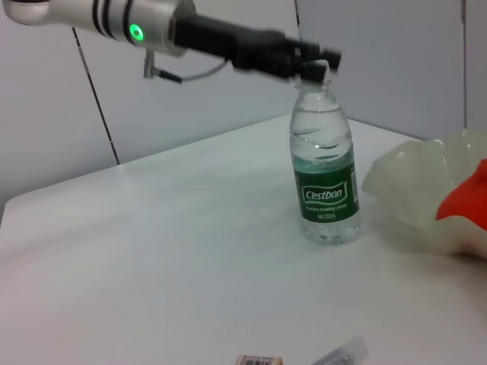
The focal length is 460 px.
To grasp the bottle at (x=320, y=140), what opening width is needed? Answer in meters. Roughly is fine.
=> 0.06 meters
